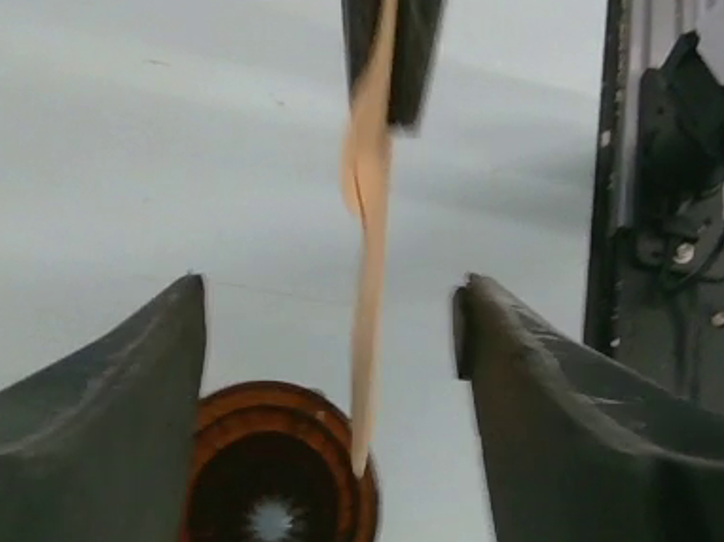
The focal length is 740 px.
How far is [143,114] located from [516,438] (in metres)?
0.56

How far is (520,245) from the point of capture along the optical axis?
0.58 meters

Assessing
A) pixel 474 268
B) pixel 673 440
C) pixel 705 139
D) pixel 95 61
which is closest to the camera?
pixel 673 440

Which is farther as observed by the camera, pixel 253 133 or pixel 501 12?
pixel 501 12

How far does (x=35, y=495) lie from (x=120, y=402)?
0.078 feet

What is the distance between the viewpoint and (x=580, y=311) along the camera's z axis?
56.4 centimetres

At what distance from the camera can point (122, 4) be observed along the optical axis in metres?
0.66

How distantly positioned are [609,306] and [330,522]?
0.29 meters

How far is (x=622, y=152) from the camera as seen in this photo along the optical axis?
0.61m

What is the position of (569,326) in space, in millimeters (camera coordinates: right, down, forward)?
(154, 40, 558)

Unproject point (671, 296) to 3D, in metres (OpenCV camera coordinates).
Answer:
(0.232, 0.018, 0.562)

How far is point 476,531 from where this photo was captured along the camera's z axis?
0.49 meters

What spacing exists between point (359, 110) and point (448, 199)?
48.6cm

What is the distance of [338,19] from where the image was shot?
0.67m

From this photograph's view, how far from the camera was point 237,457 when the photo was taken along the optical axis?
0.37 meters

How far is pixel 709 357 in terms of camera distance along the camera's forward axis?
0.54 m

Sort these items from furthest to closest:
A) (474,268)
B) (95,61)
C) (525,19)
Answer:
(525,19) > (95,61) > (474,268)

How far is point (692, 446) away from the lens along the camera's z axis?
69 millimetres

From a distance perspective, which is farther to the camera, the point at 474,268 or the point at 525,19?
the point at 525,19

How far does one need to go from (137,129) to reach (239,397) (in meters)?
0.34

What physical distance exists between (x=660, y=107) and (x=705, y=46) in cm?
12.3

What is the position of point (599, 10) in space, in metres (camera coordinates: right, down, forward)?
(0.227, -0.249, 0.691)
